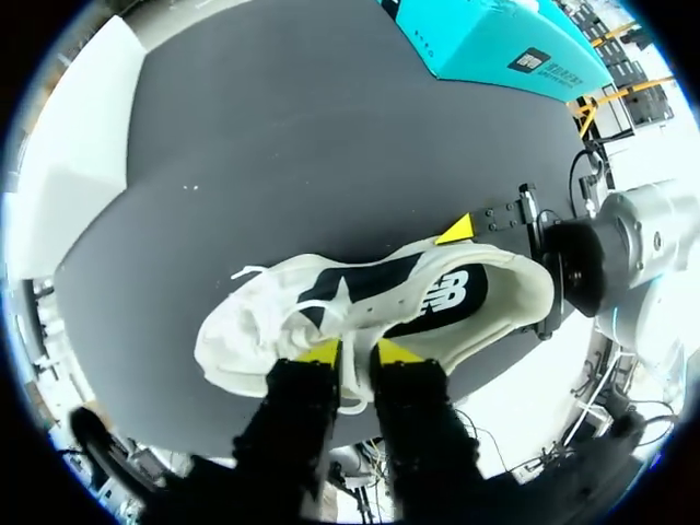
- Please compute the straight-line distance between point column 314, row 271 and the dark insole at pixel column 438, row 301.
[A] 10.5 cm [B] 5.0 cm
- [A] 10.5 cm
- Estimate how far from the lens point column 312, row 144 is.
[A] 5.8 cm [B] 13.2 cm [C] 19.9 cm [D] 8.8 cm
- [C] 19.9 cm
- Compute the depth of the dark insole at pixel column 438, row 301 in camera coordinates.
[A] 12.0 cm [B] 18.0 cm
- [B] 18.0 cm
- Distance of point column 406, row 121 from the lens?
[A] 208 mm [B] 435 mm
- [A] 208 mm
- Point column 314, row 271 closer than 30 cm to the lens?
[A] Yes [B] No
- [A] Yes
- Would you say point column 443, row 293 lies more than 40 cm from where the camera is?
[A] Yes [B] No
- [B] No
